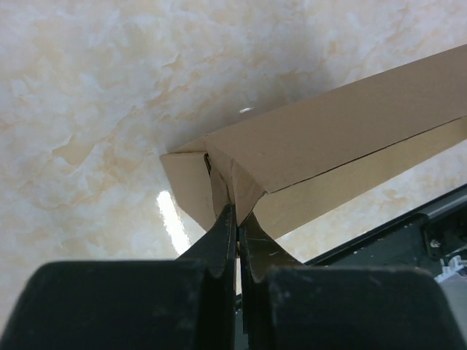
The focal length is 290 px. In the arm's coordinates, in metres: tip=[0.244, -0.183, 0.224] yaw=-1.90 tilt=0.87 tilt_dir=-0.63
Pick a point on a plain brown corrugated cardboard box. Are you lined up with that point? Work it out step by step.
Plain brown corrugated cardboard box: at (290, 163)
Going straight down, the gripper lands at: (184, 182)
Gap right in the picture ≈ 0.017 m
Gap up in the picture ≈ 0.026 m
Picture right, in the arm's axes = (cos(yaw), sin(yaw)) = (cos(-1.90), sin(-1.90)) = (-0.323, -0.946)
Picture up, in the arm's axes = (-sin(yaw), cos(yaw)) = (0.946, -0.323)
Move = gap right * picture right + gap up * picture up = 0.017 * (-0.323, -0.946) + 0.026 * (0.946, -0.323) = (0.019, -0.024) m
New position = tip + move = (0.244, -0.183) + (0.019, -0.024) = (0.263, -0.207) m
Distance to move = sqrt(0.019^2 + (-0.024)^2) = 0.031 m
Lined up (within 0.02 m)? 0.031 >= 0.02, so no
